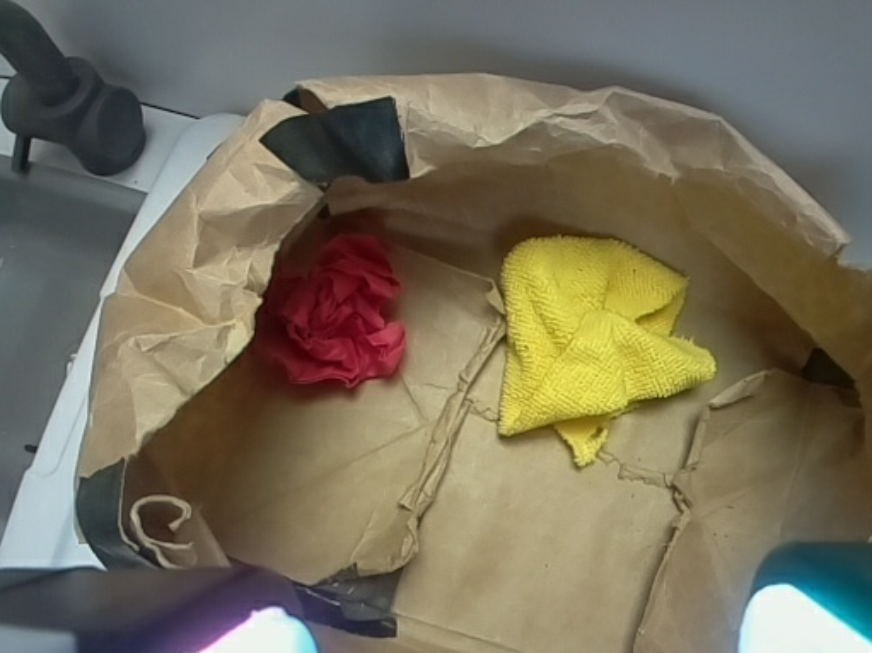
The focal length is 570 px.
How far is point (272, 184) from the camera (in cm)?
15.0
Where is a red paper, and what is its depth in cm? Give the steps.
Pixel: (335, 312)
Opposite edges: (330, 237), (330, 384)
Size in the image = 384 - 237 = 147 px
Physical size ≈ 6.1 cm
Depth = focal length × physical size / size in the image = 570 × 6.1 / 147 = 23.7 cm
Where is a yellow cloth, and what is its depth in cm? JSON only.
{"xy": [596, 343], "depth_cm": 23.1}
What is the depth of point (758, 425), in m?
0.26
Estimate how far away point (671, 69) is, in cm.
18.5
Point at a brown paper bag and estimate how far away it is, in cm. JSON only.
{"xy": [835, 277], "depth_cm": 18.3}
